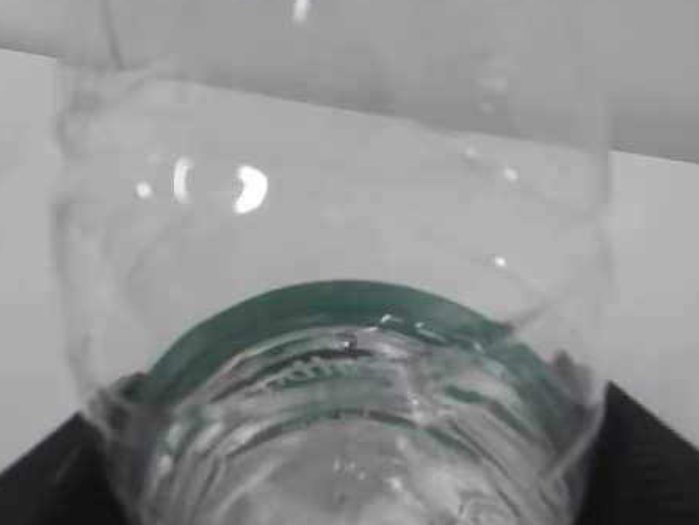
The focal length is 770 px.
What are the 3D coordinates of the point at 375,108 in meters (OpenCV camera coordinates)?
(0.012, -0.073, 0.363)

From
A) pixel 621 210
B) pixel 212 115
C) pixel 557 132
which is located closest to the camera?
pixel 621 210

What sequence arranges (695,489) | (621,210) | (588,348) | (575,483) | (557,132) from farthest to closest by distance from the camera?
(557,132) → (621,210) → (588,348) → (575,483) → (695,489)

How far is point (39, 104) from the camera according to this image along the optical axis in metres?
0.418

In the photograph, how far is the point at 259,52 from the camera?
38.7 cm

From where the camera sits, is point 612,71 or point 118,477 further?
point 612,71

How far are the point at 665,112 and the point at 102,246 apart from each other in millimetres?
221

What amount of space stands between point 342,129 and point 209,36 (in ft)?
0.327

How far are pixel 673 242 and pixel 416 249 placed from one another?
3.37 inches

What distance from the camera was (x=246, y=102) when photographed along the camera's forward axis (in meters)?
0.387

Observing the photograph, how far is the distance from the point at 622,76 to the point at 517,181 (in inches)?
2.16

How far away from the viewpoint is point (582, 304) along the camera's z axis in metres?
0.235

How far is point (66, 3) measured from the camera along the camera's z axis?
44.6cm

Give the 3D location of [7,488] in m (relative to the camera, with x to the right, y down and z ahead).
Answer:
(-0.037, 0.025, 0.085)

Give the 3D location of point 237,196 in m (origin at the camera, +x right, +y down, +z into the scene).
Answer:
(-0.046, -0.027, 0.319)

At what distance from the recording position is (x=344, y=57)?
1.184ft

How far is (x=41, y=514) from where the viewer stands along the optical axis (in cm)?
8.0

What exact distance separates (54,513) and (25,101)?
1.278ft

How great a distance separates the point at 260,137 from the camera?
35.6 centimetres

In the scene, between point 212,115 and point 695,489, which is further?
point 212,115

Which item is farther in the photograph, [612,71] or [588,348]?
[612,71]

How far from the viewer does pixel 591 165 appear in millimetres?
297
